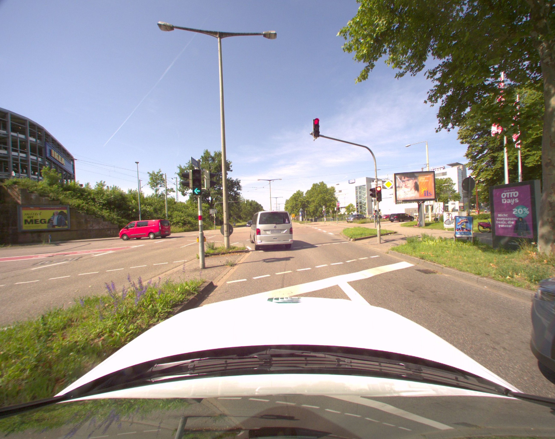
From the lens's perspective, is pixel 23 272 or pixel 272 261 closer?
pixel 272 261

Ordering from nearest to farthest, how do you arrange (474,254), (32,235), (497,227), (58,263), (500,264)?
1. (500,264)
2. (474,254)
3. (497,227)
4. (58,263)
5. (32,235)

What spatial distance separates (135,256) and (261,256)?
22.1 ft

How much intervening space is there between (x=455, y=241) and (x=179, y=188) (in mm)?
59146

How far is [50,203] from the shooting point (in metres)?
24.1

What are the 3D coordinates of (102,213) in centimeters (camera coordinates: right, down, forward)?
(-2355, -58, 2727)

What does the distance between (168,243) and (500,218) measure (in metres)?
18.9

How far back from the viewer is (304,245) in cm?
1174

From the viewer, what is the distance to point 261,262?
733cm

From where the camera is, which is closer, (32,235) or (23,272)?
(23,272)

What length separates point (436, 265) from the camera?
599 centimetres

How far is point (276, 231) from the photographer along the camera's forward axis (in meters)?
9.74

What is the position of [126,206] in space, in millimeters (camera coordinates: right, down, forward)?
(-22934, -1666, 30699)

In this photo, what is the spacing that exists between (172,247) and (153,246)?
2.29 meters

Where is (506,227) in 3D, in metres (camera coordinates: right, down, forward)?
(8.06, 0.32, 7.43)

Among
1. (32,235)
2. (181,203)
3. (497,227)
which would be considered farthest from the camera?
(181,203)

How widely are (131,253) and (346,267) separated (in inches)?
453

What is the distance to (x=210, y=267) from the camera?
6763 mm

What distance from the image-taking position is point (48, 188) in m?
25.0

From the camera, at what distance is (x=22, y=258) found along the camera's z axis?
11861 mm

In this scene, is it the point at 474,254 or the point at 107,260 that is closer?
the point at 474,254

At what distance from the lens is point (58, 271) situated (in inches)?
308

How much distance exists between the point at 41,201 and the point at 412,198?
40176 millimetres
